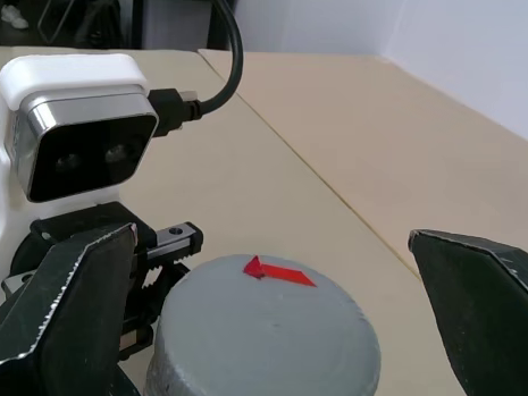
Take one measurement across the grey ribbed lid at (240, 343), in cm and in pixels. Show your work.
True size: about 4.6 cm
Edge pixels: (159, 318), (377, 385)
Size in pixels = sqrt((377 - 159)^2 + (385 - 318)^2) = 228 px
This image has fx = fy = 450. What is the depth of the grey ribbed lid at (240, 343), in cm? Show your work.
Depth = focal length * true size / size in pixels = 450 * 4.6 / 228 = 9.1 cm
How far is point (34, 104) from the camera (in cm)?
13.0
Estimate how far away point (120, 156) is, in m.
0.153
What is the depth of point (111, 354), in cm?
8.7
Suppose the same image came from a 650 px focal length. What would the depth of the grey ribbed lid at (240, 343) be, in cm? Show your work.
Depth = focal length * true size / size in pixels = 650 * 4.6 / 228 = 13.1 cm
